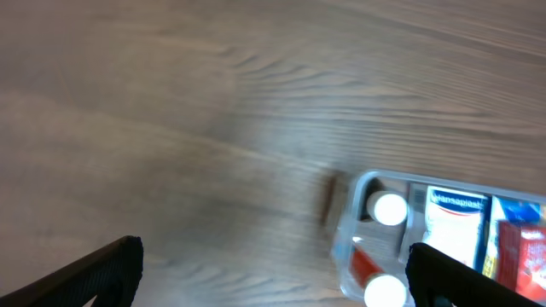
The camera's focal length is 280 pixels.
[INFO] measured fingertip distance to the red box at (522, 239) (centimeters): 36.7
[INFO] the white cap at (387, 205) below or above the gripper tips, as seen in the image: above
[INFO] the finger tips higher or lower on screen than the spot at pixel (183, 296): higher
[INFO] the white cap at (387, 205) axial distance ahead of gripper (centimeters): 13.7
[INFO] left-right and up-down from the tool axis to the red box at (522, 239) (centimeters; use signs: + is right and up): 28.6, -15.4
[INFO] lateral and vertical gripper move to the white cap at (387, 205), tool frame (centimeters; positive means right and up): 10.5, -8.2
